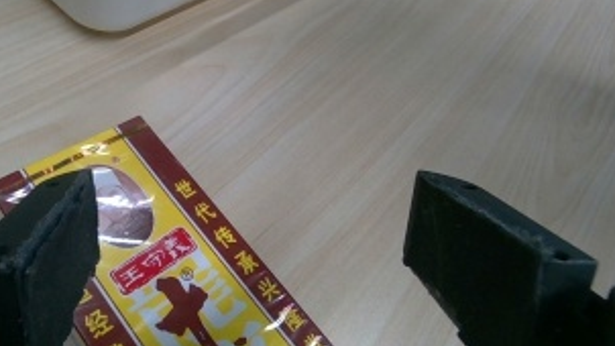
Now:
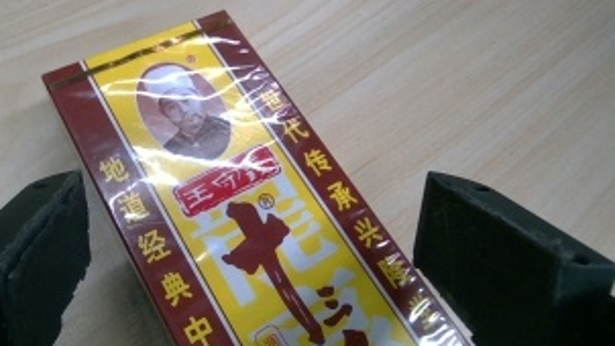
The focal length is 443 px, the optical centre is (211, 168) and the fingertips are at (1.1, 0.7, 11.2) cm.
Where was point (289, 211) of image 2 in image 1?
[206, 280]
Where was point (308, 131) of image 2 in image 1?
[215, 212]
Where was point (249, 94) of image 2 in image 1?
[166, 185]
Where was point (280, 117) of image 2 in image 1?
[192, 202]
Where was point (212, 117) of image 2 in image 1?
[137, 208]
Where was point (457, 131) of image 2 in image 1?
[334, 194]
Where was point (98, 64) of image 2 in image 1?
[37, 170]
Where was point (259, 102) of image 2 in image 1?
[174, 192]
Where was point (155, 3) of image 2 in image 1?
[78, 105]
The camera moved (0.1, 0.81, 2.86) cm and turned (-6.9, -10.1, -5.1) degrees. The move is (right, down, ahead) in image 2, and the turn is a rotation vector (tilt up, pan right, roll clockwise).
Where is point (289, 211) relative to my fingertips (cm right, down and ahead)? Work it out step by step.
In image 1: (206, 280)
Lens distortion: small
Without the rotation = (206, 280) rotated by (6.9, 10.1, 5.1) degrees = (276, 228)
Parallax in y = 228 - 211 = 17 px
Pixels from centre = 228 - 168 = 60 px
Depth = (focal length · move down - pixels from centre · move ahead) / parallax = (443 · 0.81 - 60 · 2.86) / 17 = (358.83 - 171.6) / 17 = 187.23 / 17 = 11.0 cm
Right of the camera = (x - centre x) · depth / focal length = (289 - 211) · 11.0 / 443 = 1.9 cm
Down from the camera = (y - centre y) · depth / focal length = (211 - 168) · 11.0 / 443 = 1.1 cm
From the fingertips = (right, down, depth) - fingertips = (1.9, 1.1, 11.0) - (1.1, 0.7, 11.2) = (0.8, 0.4, -0.2) cm
Between the fingers? yes
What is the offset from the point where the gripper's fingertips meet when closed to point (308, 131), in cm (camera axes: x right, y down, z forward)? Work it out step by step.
In image 1: (215, 212)
Lens distortion: small
Without the rotation = (215, 212) rotated by (6.9, 10.1, 5.1) degrees = (292, 162)
Parallax in y = 162 - 131 = 31 px
Pixels from centre = 162 - 168 = -6 px
Depth = (focal length · move down - pixels from centre · move ahead) / parallax = (443 · 0.81 - (-6) · 2.86) / 31 = (358.83 - (-17.16)) / 31 = 375.99 / 31 = 12.1 cm
Right of the camera = (x - centre x) · depth / focal length = (308 - 211) · 12.1 / 443 = 2.6 cm
Down from the camera = (y - centre y) · depth / focal length = (131 - 168) · 12.1 / 443 = -1.0 cm
From the fingertips = (right, down, depth) - fingertips = (2.6, -1.0, 12.1) - (1.1, 0.7, 11.2) = (1.5, -1.7, 0.9) cm
Between the fingers? maybe
